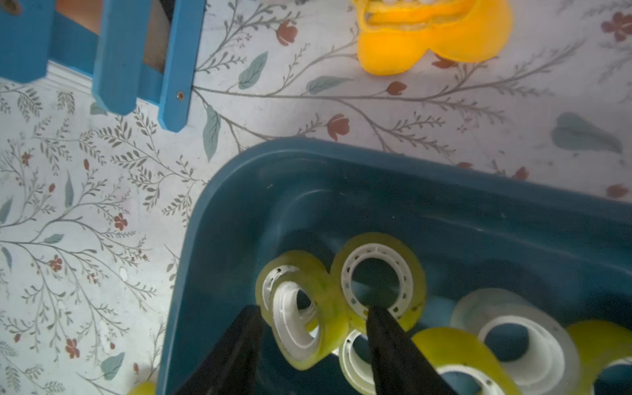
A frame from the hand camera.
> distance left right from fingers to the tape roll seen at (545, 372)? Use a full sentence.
I need to move sideways to line up with the tape roll seen at (545, 372), and the move is 0.111 m right.
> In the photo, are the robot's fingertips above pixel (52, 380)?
Yes.
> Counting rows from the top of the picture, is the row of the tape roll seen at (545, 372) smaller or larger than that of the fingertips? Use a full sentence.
The row number is larger for the tape roll seen at (545, 372).
